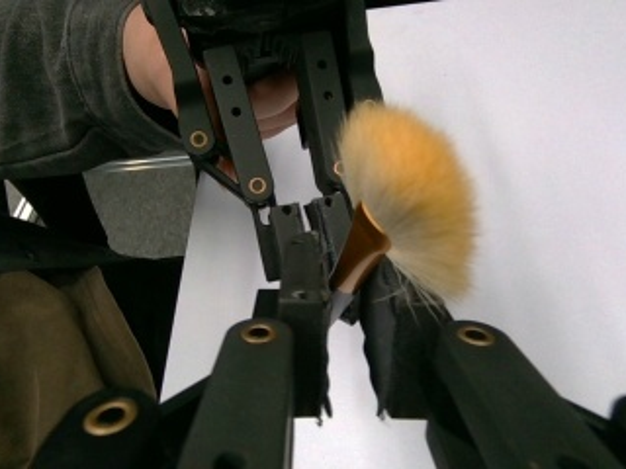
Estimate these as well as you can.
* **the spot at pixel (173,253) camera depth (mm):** 1060
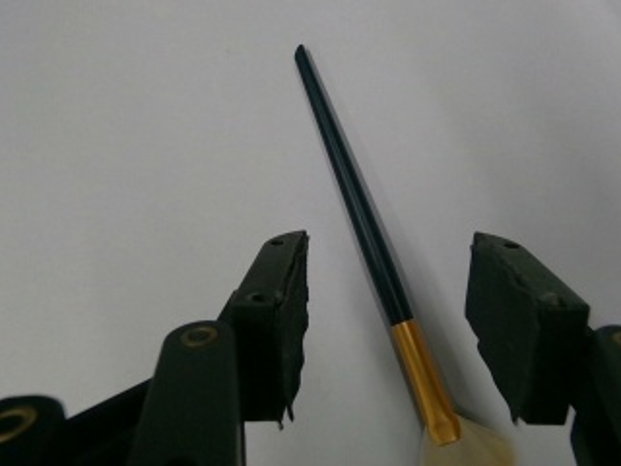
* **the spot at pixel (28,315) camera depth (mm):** 166
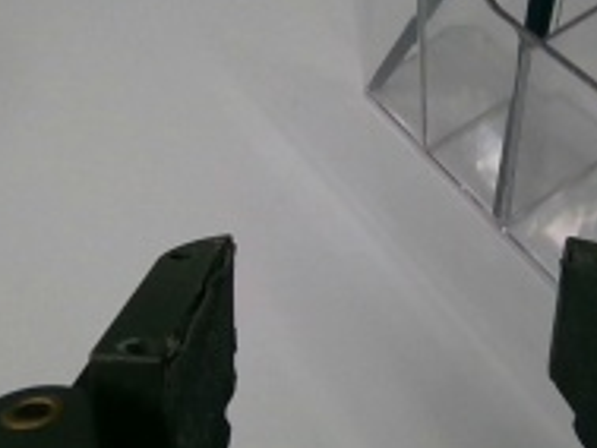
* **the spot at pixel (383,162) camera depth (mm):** 253
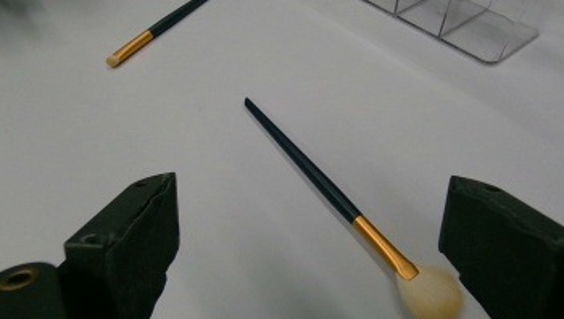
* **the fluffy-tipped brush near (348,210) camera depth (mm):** 173
